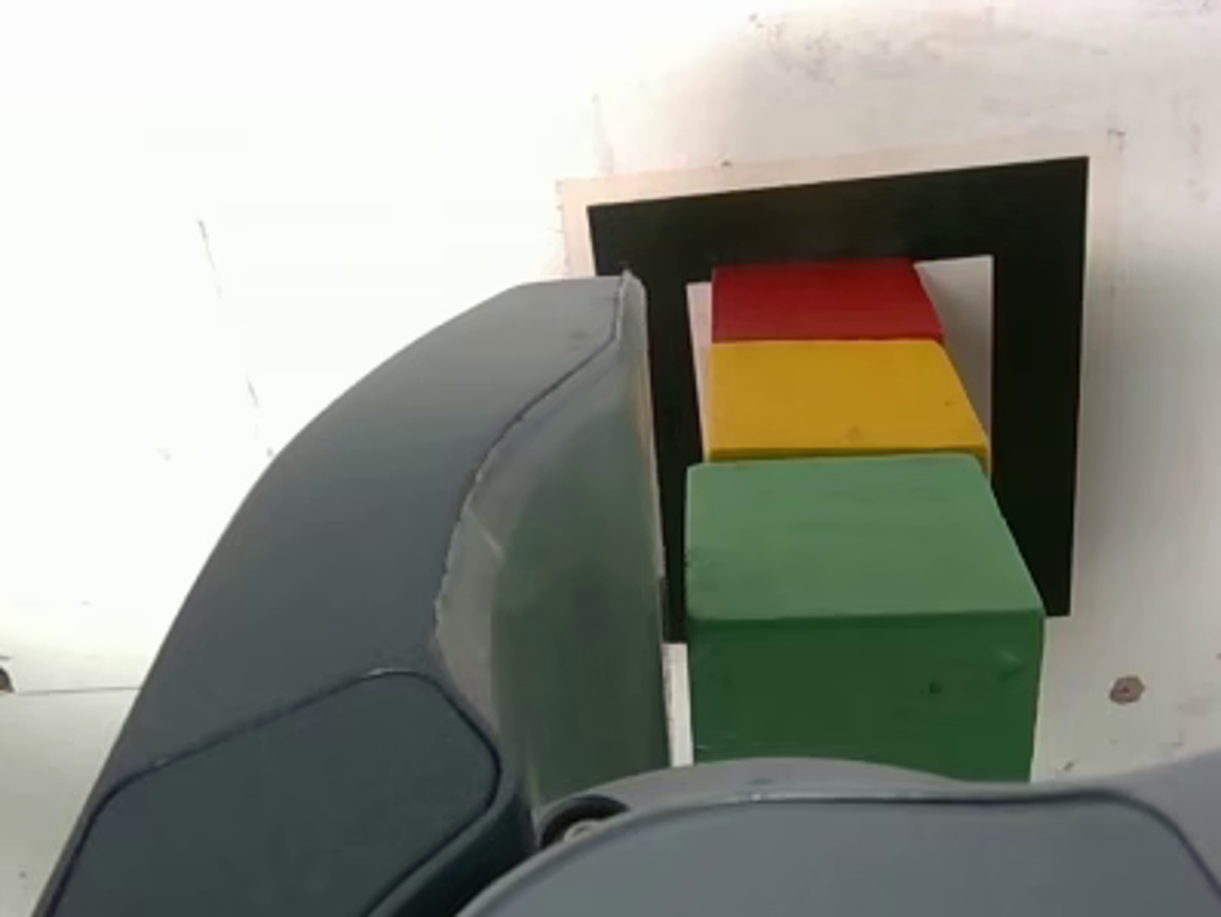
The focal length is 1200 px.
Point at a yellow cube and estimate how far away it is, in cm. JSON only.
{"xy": [783, 397], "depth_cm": 18.3}
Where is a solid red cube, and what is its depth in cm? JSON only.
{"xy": [811, 299], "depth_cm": 22.1}
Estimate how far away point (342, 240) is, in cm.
24.4
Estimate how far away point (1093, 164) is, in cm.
22.9
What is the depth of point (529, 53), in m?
0.23
